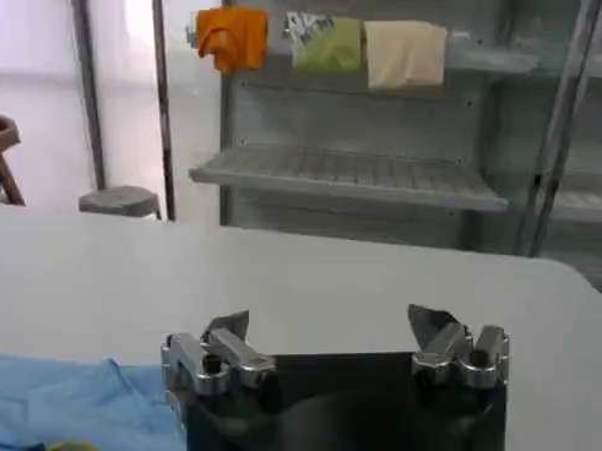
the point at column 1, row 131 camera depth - 1.52 metres.
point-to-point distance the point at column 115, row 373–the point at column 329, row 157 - 1.13 metres.
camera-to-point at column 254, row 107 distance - 1.47 metres.
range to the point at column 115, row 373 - 0.34 metres.
